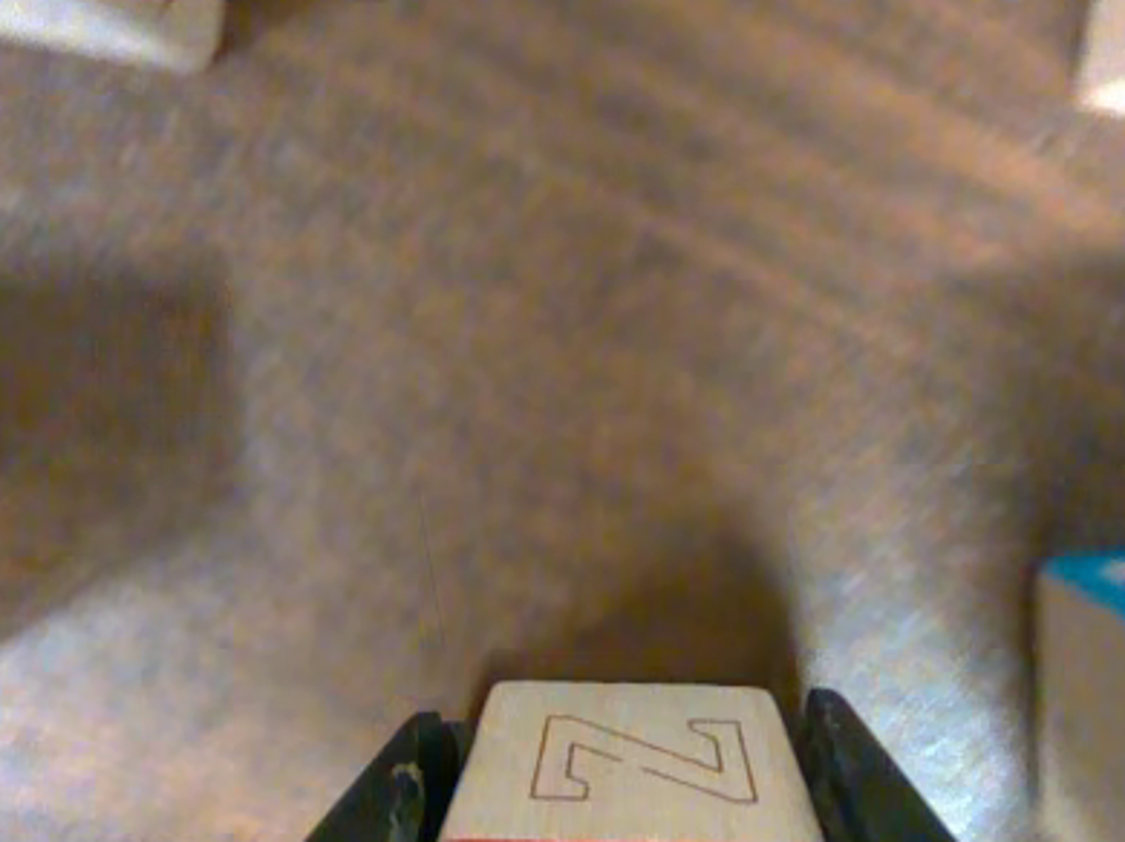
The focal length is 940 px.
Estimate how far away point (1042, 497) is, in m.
0.101
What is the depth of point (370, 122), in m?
0.095
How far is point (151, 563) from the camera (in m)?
0.100
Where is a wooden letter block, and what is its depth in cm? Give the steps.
Location: (633, 831)
Opposite edges: (448, 816), (814, 816)
Apparent size = 814 - 448 = 366 px
Physical size ≈ 3.0 cm
Distance from the camera = focal length * physical size / apparent size = 940 * 3.0 / 366 = 7.7 cm
